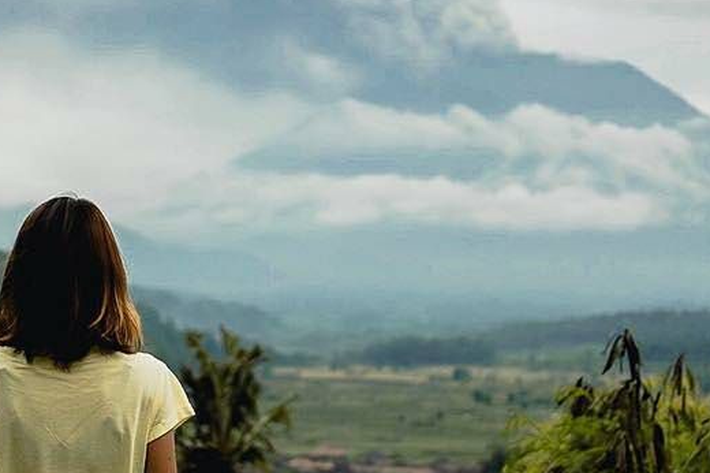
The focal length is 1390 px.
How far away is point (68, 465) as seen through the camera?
275 cm

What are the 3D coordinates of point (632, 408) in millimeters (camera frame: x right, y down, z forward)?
(1010, 624, 5183)

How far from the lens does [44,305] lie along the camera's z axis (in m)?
2.72

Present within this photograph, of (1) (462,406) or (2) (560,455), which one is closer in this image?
(2) (560,455)

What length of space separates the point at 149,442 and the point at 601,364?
2.69 meters

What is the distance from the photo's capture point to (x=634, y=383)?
5.14 meters

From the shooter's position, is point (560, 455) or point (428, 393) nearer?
point (560, 455)

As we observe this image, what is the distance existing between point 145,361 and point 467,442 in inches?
2125

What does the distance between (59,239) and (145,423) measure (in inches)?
16.0

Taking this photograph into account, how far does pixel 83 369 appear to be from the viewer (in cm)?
274

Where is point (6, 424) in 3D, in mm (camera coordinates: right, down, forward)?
(-693, 374, 2738)

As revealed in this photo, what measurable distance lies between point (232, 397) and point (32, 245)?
8332 millimetres

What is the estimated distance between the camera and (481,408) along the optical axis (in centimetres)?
6776

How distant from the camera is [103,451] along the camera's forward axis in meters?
2.75

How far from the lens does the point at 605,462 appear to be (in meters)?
5.50

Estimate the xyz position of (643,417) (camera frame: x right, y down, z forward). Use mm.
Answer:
(1086, 682, 5366)

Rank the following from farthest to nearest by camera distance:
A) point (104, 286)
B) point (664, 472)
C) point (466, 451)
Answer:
point (466, 451) → point (664, 472) → point (104, 286)

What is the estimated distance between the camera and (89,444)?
2.74 metres

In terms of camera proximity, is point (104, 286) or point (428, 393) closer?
point (104, 286)

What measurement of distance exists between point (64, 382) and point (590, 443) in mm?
3257

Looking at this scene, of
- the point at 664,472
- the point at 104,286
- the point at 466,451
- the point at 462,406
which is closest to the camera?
the point at 104,286

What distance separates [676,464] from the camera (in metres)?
5.59

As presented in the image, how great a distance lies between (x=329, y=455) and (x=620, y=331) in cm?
4467
